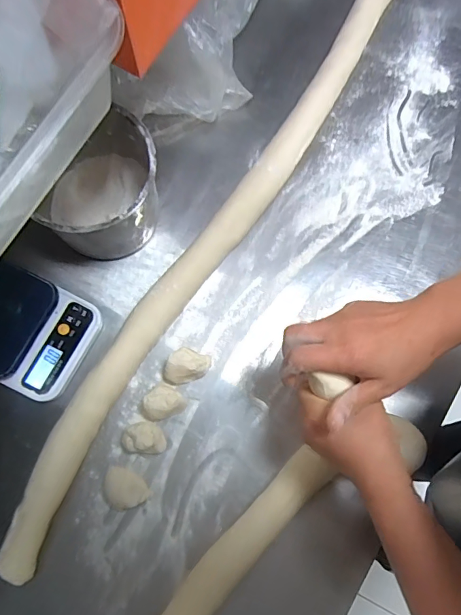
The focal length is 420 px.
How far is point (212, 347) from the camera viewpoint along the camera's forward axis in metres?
0.545

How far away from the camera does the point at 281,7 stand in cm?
69.7

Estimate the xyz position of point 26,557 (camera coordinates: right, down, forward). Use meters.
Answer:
(-0.229, 0.283, 0.453)

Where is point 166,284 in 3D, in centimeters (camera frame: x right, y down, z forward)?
(-7.8, -2.4, 53.4)

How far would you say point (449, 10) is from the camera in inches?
27.03

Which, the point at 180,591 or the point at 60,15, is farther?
the point at 180,591

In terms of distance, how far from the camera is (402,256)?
0.576 meters

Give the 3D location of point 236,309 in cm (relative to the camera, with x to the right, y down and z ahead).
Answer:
(1.0, 0.7, 56.1)

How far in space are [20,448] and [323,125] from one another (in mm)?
600

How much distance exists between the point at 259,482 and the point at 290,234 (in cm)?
33.4

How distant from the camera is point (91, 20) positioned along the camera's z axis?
11.46 inches

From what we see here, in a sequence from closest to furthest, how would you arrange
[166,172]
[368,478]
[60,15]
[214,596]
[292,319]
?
[60,15], [368,478], [214,596], [292,319], [166,172]

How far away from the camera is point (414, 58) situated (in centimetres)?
66.9

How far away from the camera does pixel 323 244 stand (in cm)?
58.2

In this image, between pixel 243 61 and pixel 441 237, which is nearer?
pixel 441 237

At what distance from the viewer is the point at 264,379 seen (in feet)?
1.745

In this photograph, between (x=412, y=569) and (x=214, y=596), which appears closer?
(x=412, y=569)

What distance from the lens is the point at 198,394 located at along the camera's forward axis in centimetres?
52.6

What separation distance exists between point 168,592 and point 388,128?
0.682m

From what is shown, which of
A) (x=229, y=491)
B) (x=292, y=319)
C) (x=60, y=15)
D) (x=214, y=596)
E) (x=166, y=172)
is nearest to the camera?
(x=60, y=15)

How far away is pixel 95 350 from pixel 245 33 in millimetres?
499

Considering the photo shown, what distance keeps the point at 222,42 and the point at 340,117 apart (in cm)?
19.0
